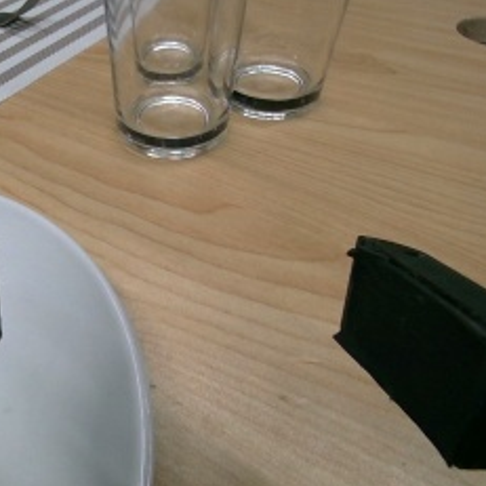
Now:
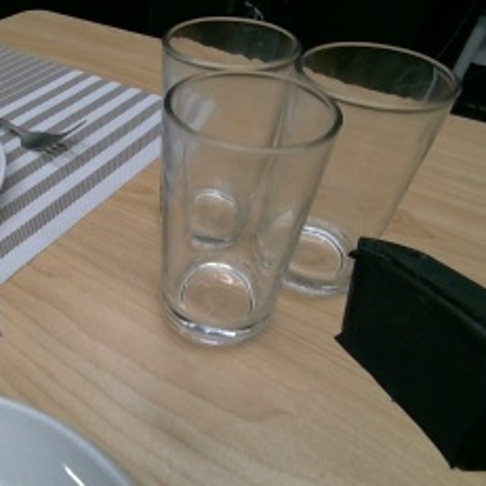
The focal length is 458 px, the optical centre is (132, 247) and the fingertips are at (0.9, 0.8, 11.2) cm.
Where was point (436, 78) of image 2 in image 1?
out of view
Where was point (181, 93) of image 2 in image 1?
out of view
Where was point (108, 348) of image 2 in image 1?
[64, 167]
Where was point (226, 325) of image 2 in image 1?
[179, 140]
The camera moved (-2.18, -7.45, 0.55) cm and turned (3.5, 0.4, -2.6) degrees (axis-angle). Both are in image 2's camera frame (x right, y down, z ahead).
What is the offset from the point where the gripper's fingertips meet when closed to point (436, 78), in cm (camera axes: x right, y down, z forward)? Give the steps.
Match in image 1: out of view, so can't triangulate
Estimated depth ≈ 18.6 cm
Right of the camera ≈ 12.5 cm
Down from the camera ≈ -6.9 cm
Offset = (right, down, depth) - fingertips = (12.5, -6.9, 18.6) - (0.9, 0.8, 11.2) = (11.6, -7.7, 7.4) cm
Would the fingertips close on that exact spot? no
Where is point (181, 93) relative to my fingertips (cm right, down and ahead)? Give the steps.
Match in image 1: out of view, so can't triangulate
Estimated depth ≈ 17.6 cm
Right of the camera = (x - centre x) × depth / focal length = (181 - 132) × 17.6 / 458 = 1.9 cm
Down from the camera = (y - centre y) × depth / focal length = (93 - 247) × 17.6 / 458 = -5.9 cm
Offset = (right, down, depth) - fingertips = (1.9, -5.9, 17.6) - (0.9, 0.8, 11.2) = (1.0, -6.7, 6.4) cm
Would the fingertips close on that exact spot? no
